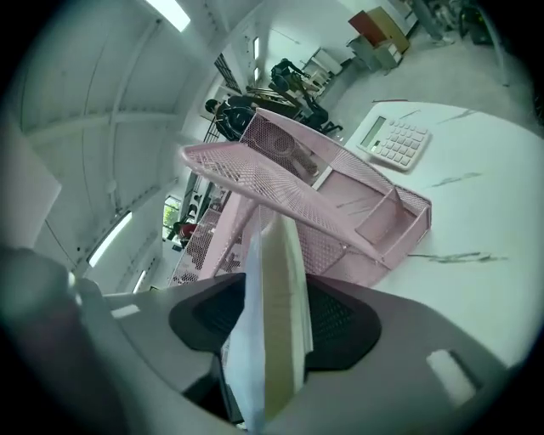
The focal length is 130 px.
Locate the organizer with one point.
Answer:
(323,194)

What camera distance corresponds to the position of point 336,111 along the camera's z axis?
199.4 cm

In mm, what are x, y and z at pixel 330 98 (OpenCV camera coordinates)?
(1223, -2464, 2103)

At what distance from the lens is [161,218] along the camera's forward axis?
11.014 feet

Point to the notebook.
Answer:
(276, 297)

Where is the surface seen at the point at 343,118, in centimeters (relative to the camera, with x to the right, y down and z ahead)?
(116.6, -157.1, 169.8)

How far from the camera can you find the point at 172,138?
2.163 metres

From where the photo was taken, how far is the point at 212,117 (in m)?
6.493

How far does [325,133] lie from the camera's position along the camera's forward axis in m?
1.903

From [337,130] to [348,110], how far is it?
466 millimetres

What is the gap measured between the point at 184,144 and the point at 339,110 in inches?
129.87

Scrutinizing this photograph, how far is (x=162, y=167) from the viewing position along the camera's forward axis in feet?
8.146

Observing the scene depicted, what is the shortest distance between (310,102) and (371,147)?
6.272ft

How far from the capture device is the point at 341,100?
1.968 metres

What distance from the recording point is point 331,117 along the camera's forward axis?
2.084m
